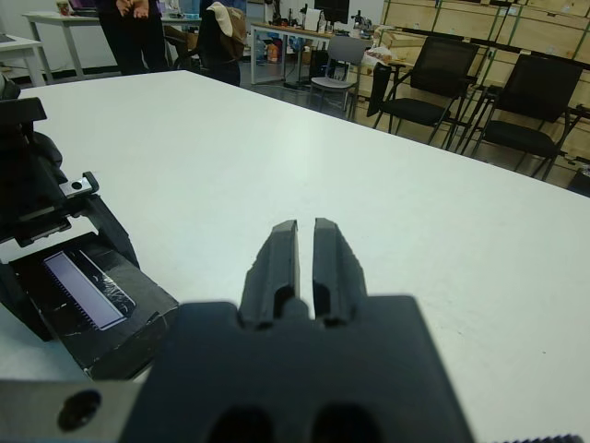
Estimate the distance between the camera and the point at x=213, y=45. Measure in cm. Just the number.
186.5
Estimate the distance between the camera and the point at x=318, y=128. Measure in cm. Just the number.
52.6
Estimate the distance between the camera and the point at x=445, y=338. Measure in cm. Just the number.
20.4
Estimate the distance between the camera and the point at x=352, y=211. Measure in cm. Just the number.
32.1
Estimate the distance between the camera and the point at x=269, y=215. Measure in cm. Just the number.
29.7
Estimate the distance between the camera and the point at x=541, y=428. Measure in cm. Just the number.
16.1
